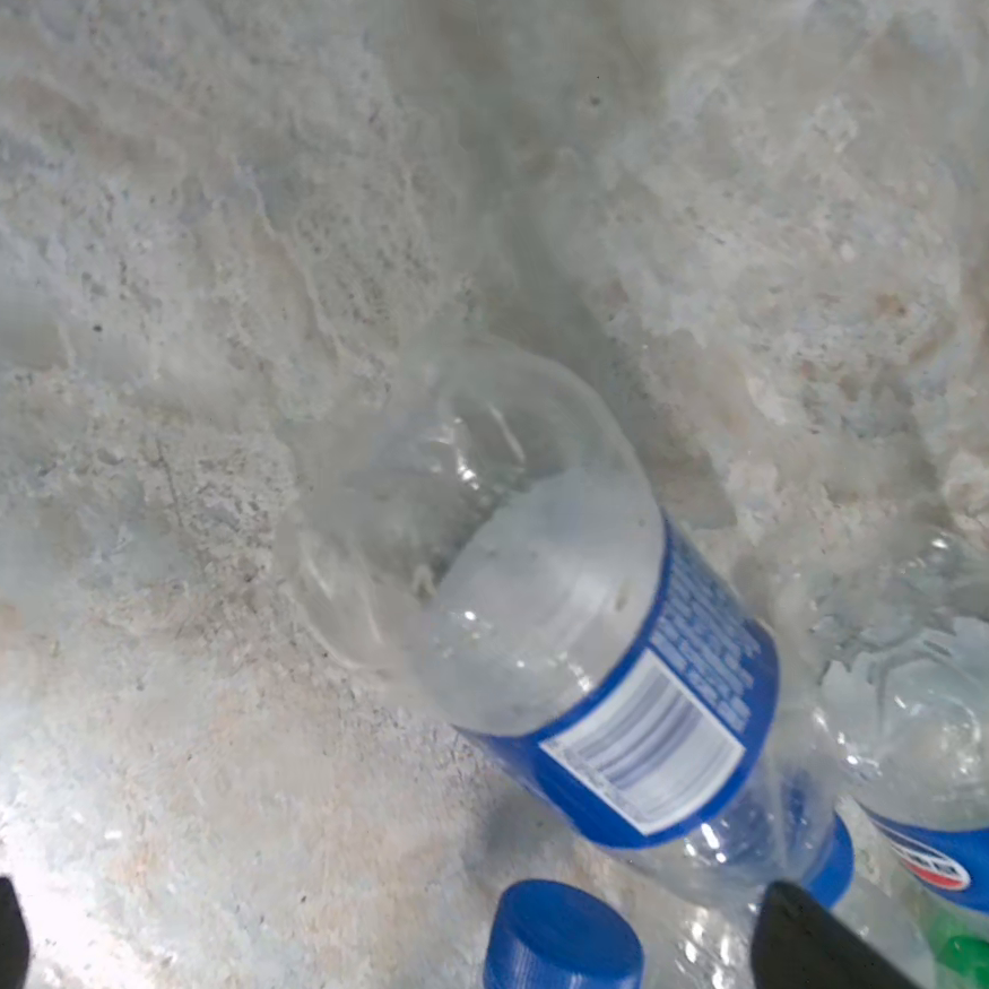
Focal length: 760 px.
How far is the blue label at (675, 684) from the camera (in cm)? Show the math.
Actual span: about 4.8 cm
Opposite edges: (560, 811), (743, 611)
Span in pixels = sqrt((743 - 560)^2 + (811 - 611)^2) = 271 px
Distance = focal length * actual span / span in pixels = 760 * 4.8 / 271 = 13.5 cm
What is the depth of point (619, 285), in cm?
18.2
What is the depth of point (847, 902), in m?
0.24
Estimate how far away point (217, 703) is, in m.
0.16
